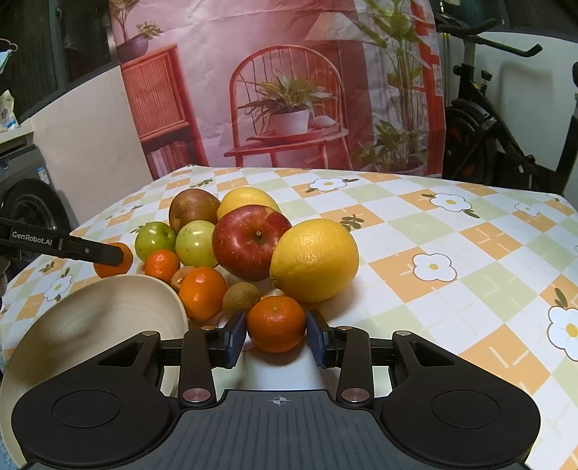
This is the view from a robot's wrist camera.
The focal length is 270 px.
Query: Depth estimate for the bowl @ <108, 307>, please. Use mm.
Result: 213 millimeters
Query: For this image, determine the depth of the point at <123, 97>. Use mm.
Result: 922 millimeters
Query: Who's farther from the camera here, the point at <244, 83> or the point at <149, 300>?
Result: the point at <244, 83>
